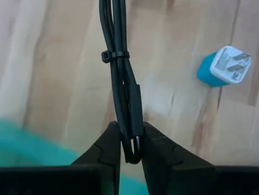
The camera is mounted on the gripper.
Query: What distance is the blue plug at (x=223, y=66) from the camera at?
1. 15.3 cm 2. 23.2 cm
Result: 1
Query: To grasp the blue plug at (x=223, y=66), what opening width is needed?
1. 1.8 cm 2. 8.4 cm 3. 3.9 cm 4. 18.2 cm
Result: 3
